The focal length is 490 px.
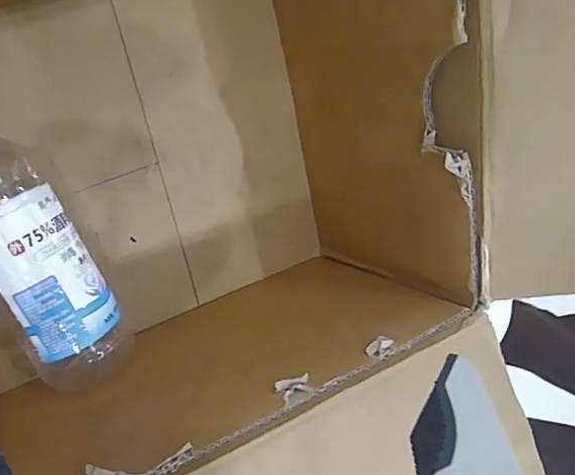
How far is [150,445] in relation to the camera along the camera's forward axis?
216 millimetres

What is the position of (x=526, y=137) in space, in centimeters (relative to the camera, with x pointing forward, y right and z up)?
(26.3, 11.3, 4.6)

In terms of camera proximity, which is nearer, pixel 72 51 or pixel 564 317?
pixel 72 51

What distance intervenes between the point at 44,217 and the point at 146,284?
10.3 cm

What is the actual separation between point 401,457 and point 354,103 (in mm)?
204

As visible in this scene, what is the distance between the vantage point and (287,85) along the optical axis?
37.8 cm

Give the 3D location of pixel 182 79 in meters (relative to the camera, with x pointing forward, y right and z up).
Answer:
(0.340, -0.071, 0.105)

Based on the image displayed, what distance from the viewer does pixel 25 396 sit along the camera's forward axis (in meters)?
0.278

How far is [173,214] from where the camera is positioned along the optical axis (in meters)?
0.349

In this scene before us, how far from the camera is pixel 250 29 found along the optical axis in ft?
1.178

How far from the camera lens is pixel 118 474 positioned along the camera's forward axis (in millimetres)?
195

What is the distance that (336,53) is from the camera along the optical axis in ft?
1.051

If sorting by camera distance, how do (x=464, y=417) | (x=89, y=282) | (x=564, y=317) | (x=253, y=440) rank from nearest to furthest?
(x=464, y=417) → (x=253, y=440) → (x=89, y=282) → (x=564, y=317)

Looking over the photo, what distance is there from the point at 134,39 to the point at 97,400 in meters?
0.227

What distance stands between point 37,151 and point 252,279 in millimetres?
181

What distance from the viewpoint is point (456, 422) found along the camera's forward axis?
0.331ft

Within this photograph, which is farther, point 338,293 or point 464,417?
point 338,293
